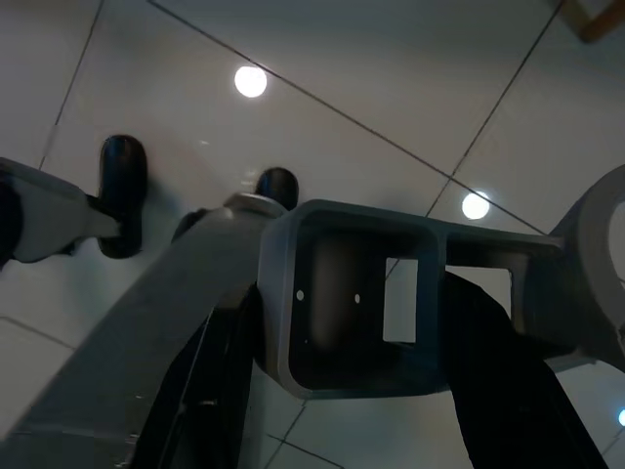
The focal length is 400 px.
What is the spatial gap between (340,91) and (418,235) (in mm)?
559

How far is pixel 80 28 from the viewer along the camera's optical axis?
0.61 metres

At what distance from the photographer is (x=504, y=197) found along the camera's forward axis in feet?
2.11

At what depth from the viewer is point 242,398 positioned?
9.0cm

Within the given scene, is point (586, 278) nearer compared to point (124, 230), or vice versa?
point (586, 278)

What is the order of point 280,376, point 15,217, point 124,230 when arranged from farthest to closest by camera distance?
point 124,230 > point 15,217 > point 280,376

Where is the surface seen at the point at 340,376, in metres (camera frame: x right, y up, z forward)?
(0.007, -0.038, 0.102)

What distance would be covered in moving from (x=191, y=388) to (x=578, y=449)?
65 millimetres

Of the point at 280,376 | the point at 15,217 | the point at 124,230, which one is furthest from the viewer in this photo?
the point at 124,230

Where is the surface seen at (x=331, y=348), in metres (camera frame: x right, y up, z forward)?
(0.005, -0.034, 0.114)

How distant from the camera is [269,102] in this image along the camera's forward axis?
62.2 cm

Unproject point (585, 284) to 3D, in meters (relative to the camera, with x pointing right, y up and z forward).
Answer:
(0.069, -0.014, 0.101)

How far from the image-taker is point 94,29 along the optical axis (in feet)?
2.00

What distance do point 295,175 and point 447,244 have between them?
1.754 feet

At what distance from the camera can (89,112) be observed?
62.6 centimetres

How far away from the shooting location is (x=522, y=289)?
125mm

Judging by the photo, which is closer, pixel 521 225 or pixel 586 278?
pixel 586 278

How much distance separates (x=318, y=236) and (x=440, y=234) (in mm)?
34

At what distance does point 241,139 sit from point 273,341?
0.57m

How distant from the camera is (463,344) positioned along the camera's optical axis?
0.291ft

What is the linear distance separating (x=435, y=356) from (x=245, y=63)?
608 mm

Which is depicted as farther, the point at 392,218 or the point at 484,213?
the point at 484,213

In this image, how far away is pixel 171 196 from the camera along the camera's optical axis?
0.64 metres
